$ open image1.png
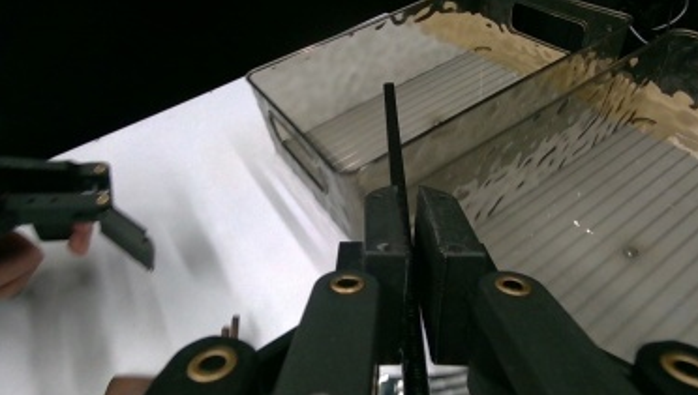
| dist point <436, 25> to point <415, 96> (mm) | 74 |
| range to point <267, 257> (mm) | 294 |
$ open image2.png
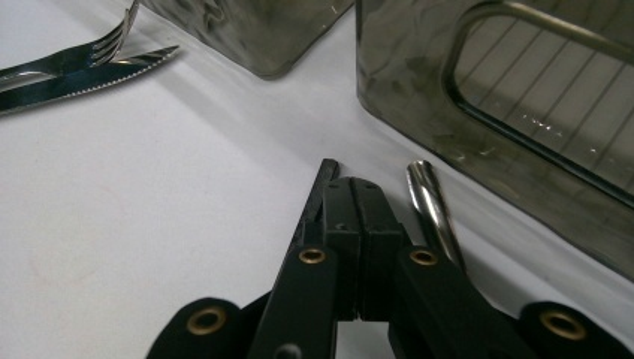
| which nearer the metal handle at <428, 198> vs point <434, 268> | point <434, 268> |
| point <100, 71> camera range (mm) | 154 |
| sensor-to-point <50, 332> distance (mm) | 111 |
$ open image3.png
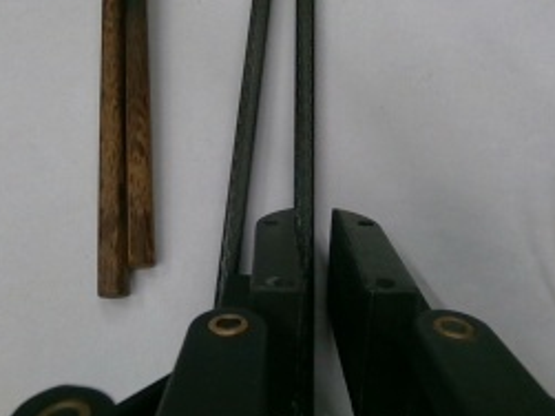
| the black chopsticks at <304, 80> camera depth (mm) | 128 |
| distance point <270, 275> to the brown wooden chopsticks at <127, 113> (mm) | 67 |
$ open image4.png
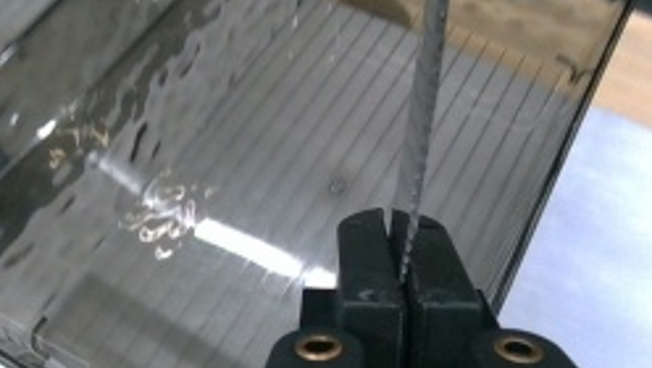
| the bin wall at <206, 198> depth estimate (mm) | 262 |
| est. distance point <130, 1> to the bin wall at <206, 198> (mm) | 92 |
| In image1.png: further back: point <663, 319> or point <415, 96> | point <415, 96> |
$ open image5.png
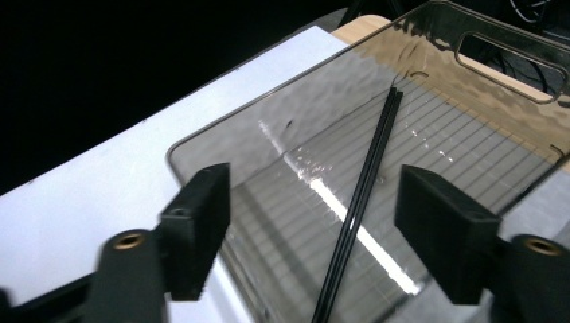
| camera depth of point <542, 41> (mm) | 202 |
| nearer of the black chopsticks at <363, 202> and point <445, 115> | black chopsticks at <363, 202> |
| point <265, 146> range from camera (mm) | 248 |
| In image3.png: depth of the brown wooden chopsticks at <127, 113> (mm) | 120 |
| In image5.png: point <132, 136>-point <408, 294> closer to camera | point <408, 294> |
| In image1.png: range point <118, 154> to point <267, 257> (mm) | 222 |
